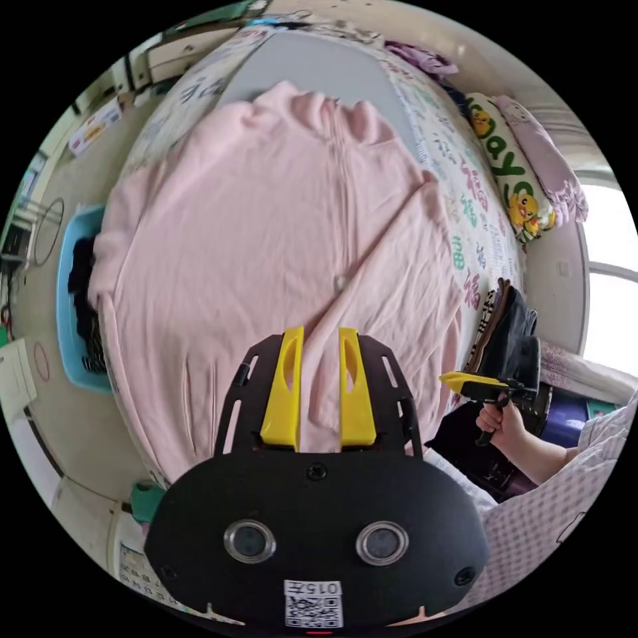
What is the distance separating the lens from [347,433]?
6.3 cm

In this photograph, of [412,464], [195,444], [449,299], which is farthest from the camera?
[449,299]

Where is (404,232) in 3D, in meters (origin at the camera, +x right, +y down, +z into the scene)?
(0.148, -0.169, 0.295)

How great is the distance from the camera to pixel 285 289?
0.235 m

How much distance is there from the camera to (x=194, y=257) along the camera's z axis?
191mm

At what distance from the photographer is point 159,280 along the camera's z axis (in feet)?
0.578

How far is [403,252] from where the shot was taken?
0.300 m

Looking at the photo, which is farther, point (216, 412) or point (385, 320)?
point (385, 320)

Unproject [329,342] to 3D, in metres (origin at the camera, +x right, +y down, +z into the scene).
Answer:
(0.009, 0.024, 0.266)

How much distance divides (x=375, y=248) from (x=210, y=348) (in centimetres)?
27.9

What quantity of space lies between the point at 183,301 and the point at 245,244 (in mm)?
106

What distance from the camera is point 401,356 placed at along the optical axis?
1.103 ft

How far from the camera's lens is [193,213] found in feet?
0.594

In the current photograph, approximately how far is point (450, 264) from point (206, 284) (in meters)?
0.488

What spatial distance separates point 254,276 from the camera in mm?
220

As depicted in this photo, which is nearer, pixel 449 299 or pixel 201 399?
pixel 201 399

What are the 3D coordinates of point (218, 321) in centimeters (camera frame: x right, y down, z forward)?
(-12.7, -0.5, 20.9)

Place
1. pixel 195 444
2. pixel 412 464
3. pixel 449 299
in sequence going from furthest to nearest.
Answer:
pixel 449 299
pixel 195 444
pixel 412 464

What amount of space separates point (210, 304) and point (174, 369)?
10.0 cm

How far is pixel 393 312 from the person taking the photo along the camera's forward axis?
0.310m

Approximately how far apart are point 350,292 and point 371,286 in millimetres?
41

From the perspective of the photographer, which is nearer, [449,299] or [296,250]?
[296,250]

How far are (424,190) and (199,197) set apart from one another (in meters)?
0.411
